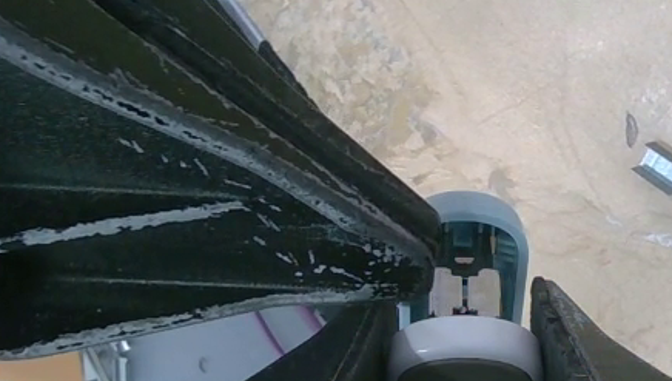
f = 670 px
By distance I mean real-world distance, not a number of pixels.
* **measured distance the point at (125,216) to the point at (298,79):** 35 centimeters
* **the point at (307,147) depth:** 11 centimeters
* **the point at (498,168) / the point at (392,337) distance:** 22 centimeters
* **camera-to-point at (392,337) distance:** 13 centimeters
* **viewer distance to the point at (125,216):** 11 centimeters
